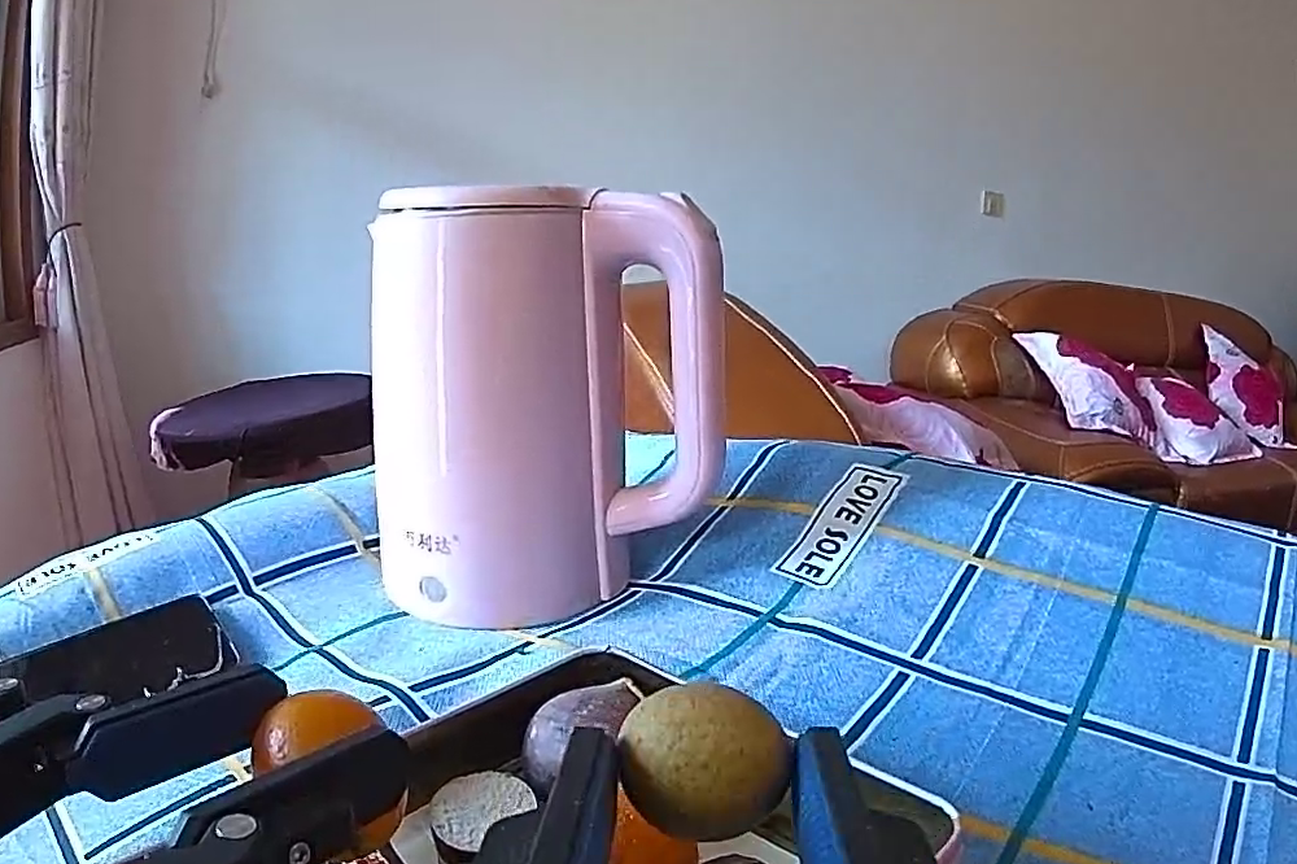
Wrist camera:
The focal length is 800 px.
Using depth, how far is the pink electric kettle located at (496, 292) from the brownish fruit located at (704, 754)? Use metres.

0.281

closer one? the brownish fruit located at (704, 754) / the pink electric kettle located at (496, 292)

brownish fruit

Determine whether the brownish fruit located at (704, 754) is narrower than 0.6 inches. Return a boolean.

False

